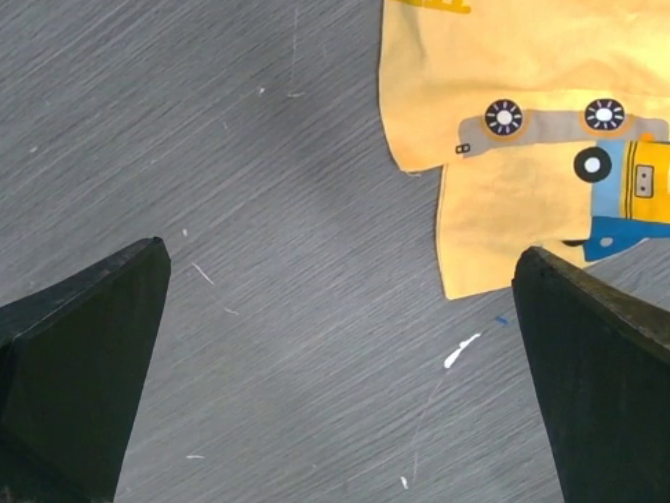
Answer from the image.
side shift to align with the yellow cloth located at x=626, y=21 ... 126 millimeters right
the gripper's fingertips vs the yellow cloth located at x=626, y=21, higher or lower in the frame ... lower
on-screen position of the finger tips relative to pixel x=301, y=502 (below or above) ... above
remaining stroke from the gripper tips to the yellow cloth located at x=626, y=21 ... 143 millimeters
